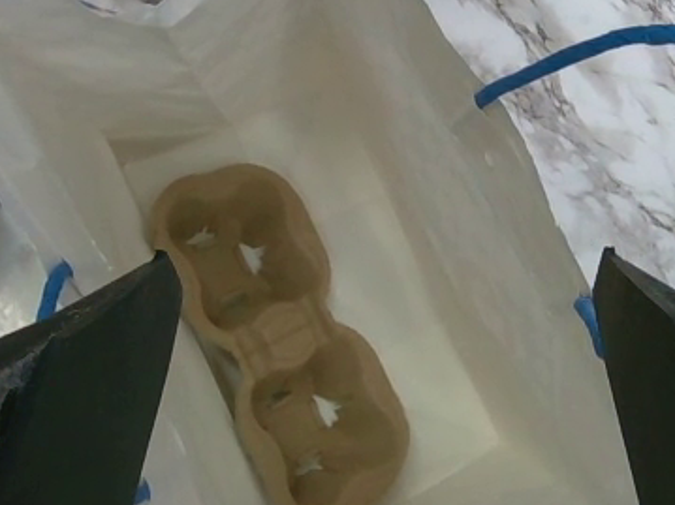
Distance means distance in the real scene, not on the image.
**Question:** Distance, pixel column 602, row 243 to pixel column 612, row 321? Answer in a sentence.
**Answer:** Pixel column 612, row 321 lies at a distance from pixel column 602, row 243 of about 397 millimeters.

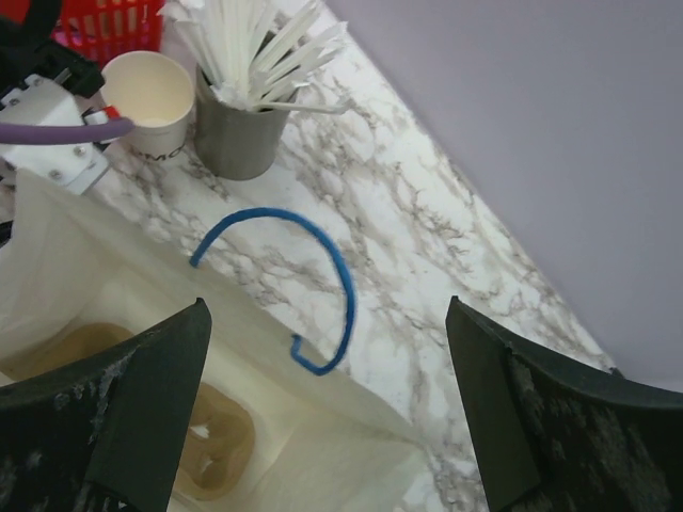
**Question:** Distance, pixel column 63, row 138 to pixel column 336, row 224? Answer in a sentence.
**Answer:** Pixel column 336, row 224 lies at a distance from pixel column 63, row 138 of about 376 millimeters.

